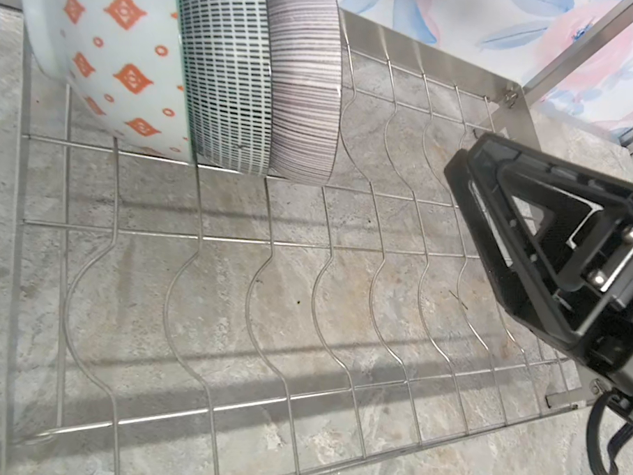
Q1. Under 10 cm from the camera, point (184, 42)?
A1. No.

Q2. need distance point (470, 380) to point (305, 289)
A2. ~14.9 cm.

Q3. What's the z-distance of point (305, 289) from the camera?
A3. ~32.6 cm.

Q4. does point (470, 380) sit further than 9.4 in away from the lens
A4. Yes.

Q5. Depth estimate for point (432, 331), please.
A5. ~35.5 cm.

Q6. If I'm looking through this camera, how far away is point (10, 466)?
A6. ~23.4 cm.

